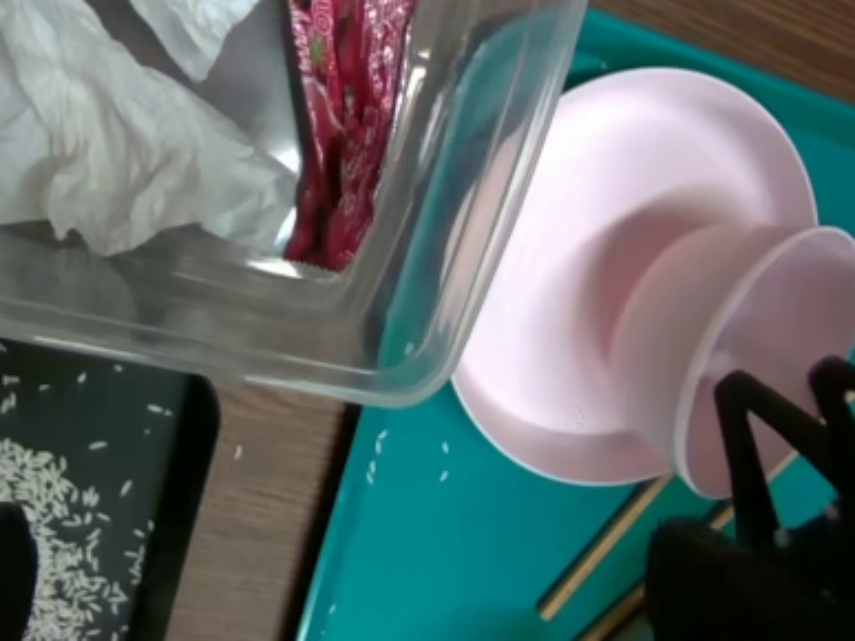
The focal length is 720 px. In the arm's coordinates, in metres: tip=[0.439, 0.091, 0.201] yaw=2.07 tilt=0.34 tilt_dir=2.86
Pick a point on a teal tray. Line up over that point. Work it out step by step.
Teal tray: pixel (447, 551)
Where the gripper would land: (221, 269)
Offset right in the picture ≈ 0.105 m
Offset up in the picture ≈ -0.144 m
Picture right, in the arm's axes = (cos(yaw), sin(yaw)) = (cos(2.07), sin(2.07)) = (-0.479, 0.878)
Picture up, in the arm's axes = (-sin(yaw), cos(yaw)) = (-0.878, -0.479)
Move = offset right × picture right + offset up × picture up = 0.105 × (-0.479, 0.878) + (-0.144) × (-0.878, -0.479) = (0.076, 0.161) m
Target = tip + move = (0.439, 0.091) + (0.076, 0.161) = (0.515, 0.252) m
Length of the move = √(0.076² + 0.161²) = 0.178 m
Lined up before the move (within 0.02 m)? 0.178 ≥ 0.02, so no
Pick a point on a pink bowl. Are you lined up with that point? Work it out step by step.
Pink bowl: pixel (688, 323)
Where the gripper would land: (221, 269)
Offset right in the picture ≈ 0.176 m
Offset up in the picture ≈ -0.018 m
Picture right, in the arm's axes = (cos(yaw), sin(yaw)) = (cos(2.07), sin(2.07)) = (-0.479, 0.878)
Picture up, in the arm's axes = (-sin(yaw), cos(yaw)) = (-0.878, -0.479)
Move = offset right × picture right + offset up × picture up = 0.176 × (-0.479, 0.878) + (-0.018) × (-0.878, -0.479) = (-0.068, 0.163) m
Target = tip + move = (0.439, 0.091) + (-0.068, 0.163) = (0.371, 0.254) m
Length of the move = √((-0.068)² + 0.163²) = 0.177 m
Lined up (within 0.02 m)? 0.177 ≥ 0.02, so no
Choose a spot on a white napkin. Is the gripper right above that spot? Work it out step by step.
White napkin: pixel (85, 144)
Where the gripper would land: (221, 269)
Offset right in the picture ≈ -0.046 m
Offset up in the picture ≈ 0.048 m
Picture right, in the arm's axes = (cos(yaw), sin(yaw)) = (cos(2.07), sin(2.07)) = (-0.479, 0.878)
Picture up, in the arm's axes = (-sin(yaw), cos(yaw)) = (-0.878, -0.479)
Move = offset right × picture right + offset up × picture up = -0.046 × (-0.479, 0.878) + 0.048 × (-0.878, -0.479) = (-0.020, -0.063) m
Target = tip + move = (0.439, 0.091) + (-0.020, -0.063) = (0.419, 0.028) m
Length of the move = √((-0.020)² + (-0.063)²) = 0.066 m
Lined up (within 0.02 m)? 0.066 ≥ 0.02, so no
